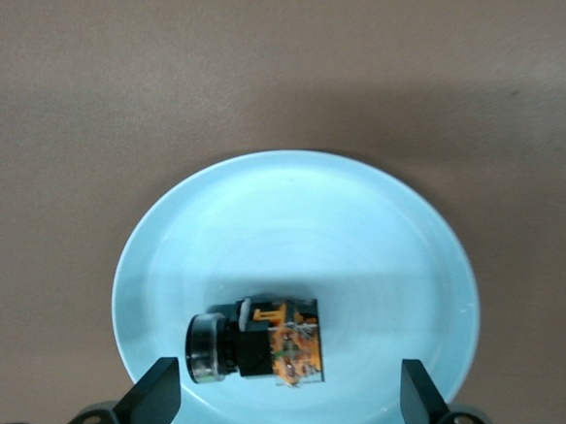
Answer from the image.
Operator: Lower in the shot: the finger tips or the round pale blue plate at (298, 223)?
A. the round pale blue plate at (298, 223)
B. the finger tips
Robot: B.
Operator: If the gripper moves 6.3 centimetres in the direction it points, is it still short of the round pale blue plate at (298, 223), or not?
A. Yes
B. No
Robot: B.
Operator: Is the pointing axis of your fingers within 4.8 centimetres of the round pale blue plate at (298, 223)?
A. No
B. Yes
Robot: A.
